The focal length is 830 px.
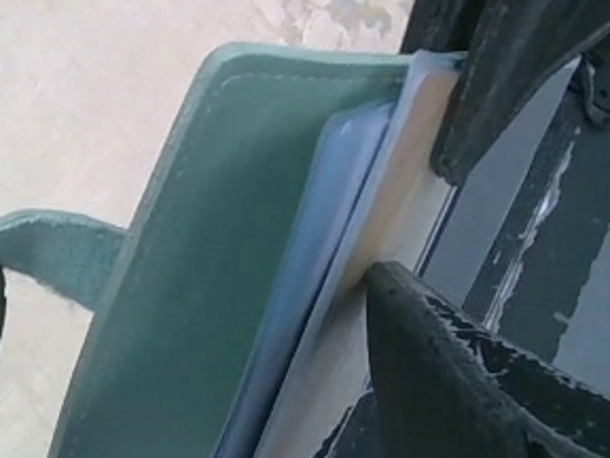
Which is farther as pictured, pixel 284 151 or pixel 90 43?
pixel 90 43

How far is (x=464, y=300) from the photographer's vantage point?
54.5 centimetres

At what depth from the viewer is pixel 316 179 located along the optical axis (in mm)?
121

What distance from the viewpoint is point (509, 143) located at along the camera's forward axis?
586 mm

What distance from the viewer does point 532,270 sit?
56.5 centimetres

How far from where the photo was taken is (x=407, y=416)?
0.404 ft

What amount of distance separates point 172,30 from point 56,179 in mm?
125

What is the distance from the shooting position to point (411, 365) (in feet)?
0.396

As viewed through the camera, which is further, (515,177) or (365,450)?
(515,177)

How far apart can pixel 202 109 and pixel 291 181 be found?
0.020 m

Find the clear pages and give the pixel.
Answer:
[325, 232]

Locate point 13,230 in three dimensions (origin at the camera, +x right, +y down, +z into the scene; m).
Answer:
(-0.050, 0.000, 0.139)

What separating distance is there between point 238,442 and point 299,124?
0.055 meters

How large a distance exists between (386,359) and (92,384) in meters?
0.048

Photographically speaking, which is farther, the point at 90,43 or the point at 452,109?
the point at 90,43

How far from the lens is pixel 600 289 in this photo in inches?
22.92

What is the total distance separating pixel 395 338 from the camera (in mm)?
132

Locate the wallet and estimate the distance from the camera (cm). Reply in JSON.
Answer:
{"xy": [191, 285], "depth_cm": 13.0}

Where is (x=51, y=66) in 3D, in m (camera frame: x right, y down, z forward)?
(-0.154, -0.099, 0.486)
